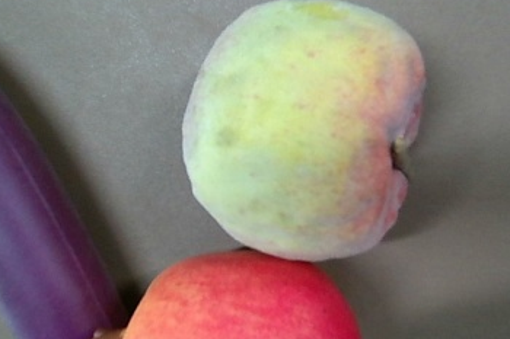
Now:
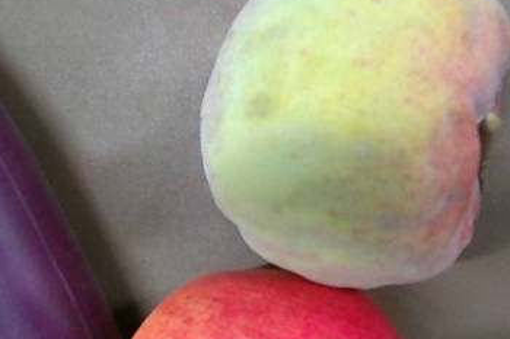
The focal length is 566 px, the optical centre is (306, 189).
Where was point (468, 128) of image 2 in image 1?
[381, 150]
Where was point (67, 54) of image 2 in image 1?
[67, 62]
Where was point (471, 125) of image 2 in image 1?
[384, 148]
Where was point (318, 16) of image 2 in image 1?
[268, 69]
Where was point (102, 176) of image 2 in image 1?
[102, 164]
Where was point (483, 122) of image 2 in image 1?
[393, 145]
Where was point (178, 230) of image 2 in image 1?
[168, 208]
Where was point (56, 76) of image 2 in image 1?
[58, 80]
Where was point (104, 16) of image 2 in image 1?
[97, 29]
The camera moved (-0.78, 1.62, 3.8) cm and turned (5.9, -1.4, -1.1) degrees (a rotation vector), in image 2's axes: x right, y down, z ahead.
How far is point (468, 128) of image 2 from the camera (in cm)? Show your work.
Match in image 1: (381, 150)
Lens distortion: small
Corrected for the turn = (381, 150) rotated by (-5.9, 1.4, 1.1) degrees = (395, 210)
Disparity in y = 210 - 128 = 82 px
Pixels from centre = 210 - 189 = 21 px
Depth = (focal length × move down - pixels from centre × move ahead) / disparity = (566 × 1.62 - 21 × 3.8) / 82 = (916.92 - 79.8) / 82 = 837.12 / 82 = 10.2 cm
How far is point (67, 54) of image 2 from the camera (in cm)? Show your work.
Match in image 1: (67, 62)
Lens distortion: small
Corrected for the turn = (67, 62) rotated by (-5.9, 1.4, 1.1) degrees = (89, 119)
Disparity in y = 119 - 54 = 65 px
Pixels from centre = 119 - 189 = -70 px
Depth = (focal length × move down - pixels from centre × move ahead) / disparity = (566 × 1.62 - (-70) × 3.8) / 65 = (916.92 - (-266)) / 65 = 1182.92 / 65 = 18.2 cm
